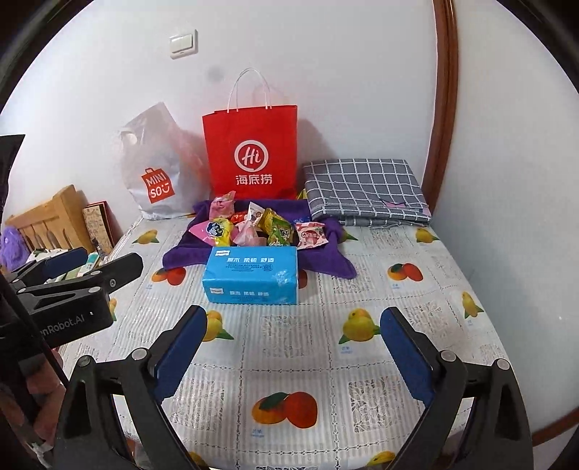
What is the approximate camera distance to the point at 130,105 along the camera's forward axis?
0.477m

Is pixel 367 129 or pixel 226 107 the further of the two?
pixel 367 129

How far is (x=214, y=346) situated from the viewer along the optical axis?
299 millimetres

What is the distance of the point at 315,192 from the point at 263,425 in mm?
504

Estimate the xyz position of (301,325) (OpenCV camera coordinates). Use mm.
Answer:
(12, 126, 337)

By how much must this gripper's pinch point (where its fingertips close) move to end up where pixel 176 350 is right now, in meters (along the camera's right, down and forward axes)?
(-0.050, 0.007, -0.053)

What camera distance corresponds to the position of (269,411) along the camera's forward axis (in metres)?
0.228

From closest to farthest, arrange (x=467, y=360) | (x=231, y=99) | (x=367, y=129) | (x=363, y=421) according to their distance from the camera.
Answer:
(x=363, y=421)
(x=467, y=360)
(x=231, y=99)
(x=367, y=129)

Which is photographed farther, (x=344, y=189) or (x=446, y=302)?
(x=344, y=189)

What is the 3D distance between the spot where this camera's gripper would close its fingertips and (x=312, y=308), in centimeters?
24.6

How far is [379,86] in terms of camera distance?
50.4 cm

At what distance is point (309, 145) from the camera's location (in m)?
0.625

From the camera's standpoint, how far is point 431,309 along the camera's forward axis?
13.47 inches

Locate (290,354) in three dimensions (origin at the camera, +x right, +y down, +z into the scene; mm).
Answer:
(-5, 157, 295)

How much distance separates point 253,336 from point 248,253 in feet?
0.459

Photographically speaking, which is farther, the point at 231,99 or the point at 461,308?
the point at 231,99

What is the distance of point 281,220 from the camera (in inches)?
17.99

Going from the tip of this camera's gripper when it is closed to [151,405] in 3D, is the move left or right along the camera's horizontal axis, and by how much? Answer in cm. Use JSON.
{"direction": "left", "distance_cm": 4.4}

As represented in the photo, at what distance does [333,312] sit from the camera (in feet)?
1.169

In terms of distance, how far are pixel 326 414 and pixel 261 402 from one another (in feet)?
0.284

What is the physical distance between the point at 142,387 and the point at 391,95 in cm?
77.1

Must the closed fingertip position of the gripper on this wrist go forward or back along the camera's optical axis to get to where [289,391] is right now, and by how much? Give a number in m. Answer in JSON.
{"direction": "forward", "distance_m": 0.123}

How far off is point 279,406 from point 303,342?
0.342 feet

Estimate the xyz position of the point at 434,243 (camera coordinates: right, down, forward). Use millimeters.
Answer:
(365, -7, 496)

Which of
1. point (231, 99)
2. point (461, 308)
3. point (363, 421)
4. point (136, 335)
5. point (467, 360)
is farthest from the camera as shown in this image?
point (231, 99)

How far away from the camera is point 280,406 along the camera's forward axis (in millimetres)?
234

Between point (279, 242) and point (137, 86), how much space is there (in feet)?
2.294
